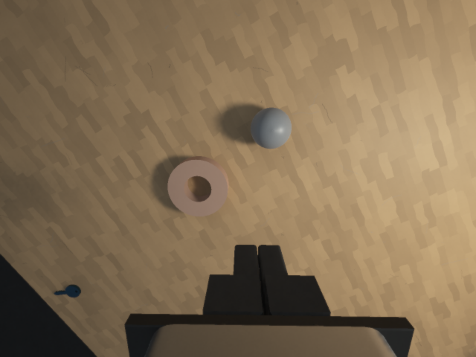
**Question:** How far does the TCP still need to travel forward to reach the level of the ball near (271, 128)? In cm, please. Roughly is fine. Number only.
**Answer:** 10

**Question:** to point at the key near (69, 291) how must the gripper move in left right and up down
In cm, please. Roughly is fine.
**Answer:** 26 to the left; 16 down

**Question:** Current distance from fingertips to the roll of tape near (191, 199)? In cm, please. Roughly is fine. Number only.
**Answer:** 15

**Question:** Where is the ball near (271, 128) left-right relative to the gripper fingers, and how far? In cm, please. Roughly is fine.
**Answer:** 2 to the right

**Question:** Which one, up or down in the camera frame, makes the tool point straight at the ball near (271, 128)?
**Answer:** up

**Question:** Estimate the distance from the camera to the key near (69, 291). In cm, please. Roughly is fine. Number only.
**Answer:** 34

